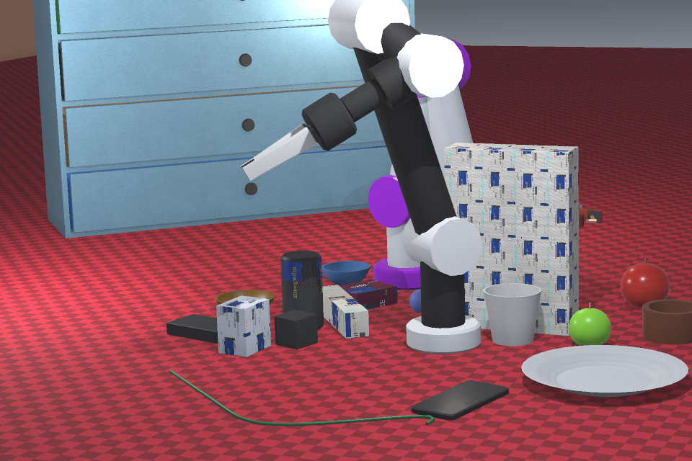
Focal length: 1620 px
What is the distance between the camera and the box at (244,325)?
2.48 metres
Given the surface at (14,254) and the plate at (605,369), return the one farther from the camera.
the surface at (14,254)
Camera-to-surface at (160,237) range?
3.38 metres
